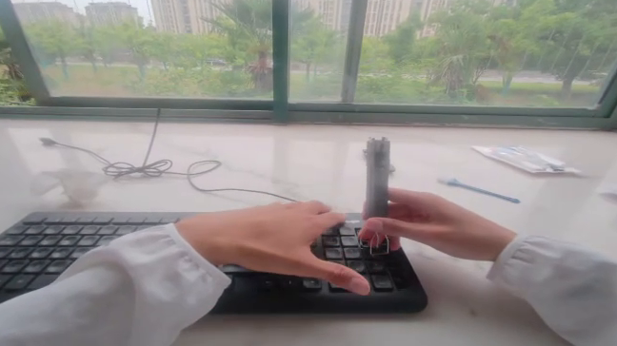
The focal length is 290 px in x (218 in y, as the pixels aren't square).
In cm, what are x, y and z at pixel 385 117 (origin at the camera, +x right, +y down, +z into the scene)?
(22.3, -21.3, 85.1)

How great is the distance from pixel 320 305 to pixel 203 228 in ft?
0.430

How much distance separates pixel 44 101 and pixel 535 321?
1237 millimetres

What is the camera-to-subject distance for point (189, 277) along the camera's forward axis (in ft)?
0.631

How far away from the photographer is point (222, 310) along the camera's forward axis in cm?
24.7

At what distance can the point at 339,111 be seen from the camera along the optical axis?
2.706 feet

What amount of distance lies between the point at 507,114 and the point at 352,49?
1.657 feet

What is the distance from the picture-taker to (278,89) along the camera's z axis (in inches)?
30.40

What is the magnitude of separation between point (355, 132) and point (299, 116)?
6.65 inches

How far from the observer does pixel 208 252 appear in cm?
20.9

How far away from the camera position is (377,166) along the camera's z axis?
297 millimetres

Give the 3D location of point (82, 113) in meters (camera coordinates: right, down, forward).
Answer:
(-0.652, -0.227, 0.811)

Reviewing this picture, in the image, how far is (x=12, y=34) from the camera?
0.711 m

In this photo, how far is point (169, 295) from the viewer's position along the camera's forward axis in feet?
0.593

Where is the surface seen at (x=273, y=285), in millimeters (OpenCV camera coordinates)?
(-31, 131, 269)

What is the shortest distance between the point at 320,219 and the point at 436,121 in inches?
29.01

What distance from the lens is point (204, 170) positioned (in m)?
0.515
